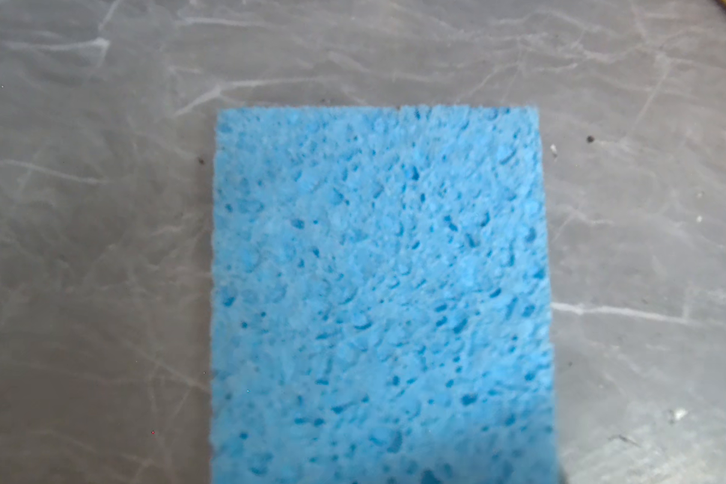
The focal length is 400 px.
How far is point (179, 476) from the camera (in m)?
0.100
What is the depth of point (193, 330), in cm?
10.3
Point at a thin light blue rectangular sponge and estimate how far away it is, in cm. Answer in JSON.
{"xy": [381, 312], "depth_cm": 8.8}
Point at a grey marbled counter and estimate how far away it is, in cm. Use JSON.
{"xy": [25, 251], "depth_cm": 10.6}
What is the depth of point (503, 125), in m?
0.093
